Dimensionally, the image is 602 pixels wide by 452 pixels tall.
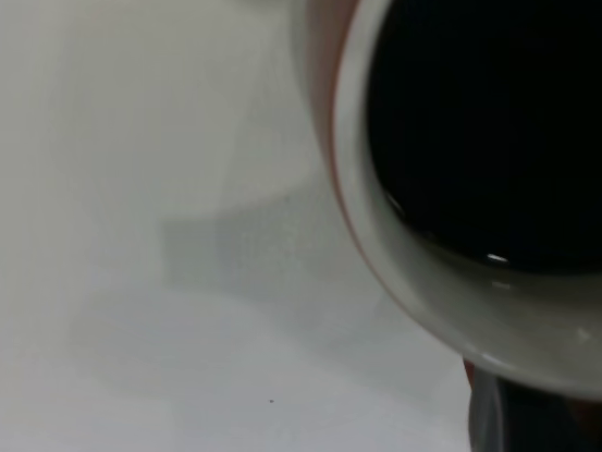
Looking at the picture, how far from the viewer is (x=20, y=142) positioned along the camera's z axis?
19.0cm

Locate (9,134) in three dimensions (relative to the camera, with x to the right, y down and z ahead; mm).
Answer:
(-82, -26, 190)

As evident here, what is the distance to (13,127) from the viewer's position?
0.19 m

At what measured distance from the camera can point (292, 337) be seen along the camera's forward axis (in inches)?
8.26

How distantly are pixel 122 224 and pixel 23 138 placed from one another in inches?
1.41

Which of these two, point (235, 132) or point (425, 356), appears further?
point (425, 356)

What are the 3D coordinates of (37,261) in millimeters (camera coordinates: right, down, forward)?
(-80, 11, 206)

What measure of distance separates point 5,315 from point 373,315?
0.382 feet

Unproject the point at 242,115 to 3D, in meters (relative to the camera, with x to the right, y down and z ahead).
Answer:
(-0.016, -0.030, 0.183)

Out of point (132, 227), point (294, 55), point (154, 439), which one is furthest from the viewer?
point (154, 439)

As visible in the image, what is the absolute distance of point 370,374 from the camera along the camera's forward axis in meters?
0.21

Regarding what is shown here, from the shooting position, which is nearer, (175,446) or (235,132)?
(235,132)

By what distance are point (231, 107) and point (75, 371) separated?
0.345ft

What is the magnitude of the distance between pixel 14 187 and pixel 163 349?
0.07m

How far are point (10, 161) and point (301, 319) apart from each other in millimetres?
96

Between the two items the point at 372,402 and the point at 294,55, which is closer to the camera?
the point at 294,55

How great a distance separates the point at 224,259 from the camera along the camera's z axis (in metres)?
0.20

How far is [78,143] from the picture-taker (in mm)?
190

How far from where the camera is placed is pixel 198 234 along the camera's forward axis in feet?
0.65

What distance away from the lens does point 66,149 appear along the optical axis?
0.625 feet

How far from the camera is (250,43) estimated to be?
175 millimetres

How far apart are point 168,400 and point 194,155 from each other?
87 mm

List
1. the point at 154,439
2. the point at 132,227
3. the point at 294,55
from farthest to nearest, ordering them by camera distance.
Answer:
the point at 154,439 → the point at 132,227 → the point at 294,55
